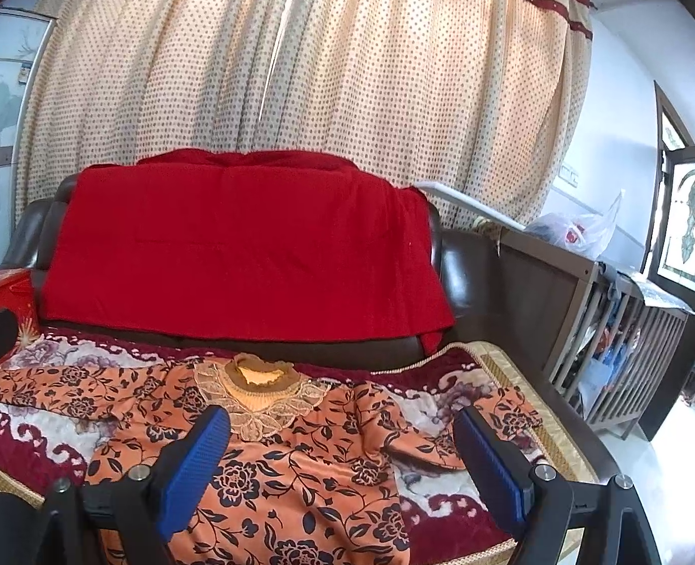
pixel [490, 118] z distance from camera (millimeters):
1017
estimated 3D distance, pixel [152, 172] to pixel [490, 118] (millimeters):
1188
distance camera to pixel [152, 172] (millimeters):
746
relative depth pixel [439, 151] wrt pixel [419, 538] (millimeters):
758
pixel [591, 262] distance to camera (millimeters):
632
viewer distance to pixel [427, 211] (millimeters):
903
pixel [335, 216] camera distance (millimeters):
799
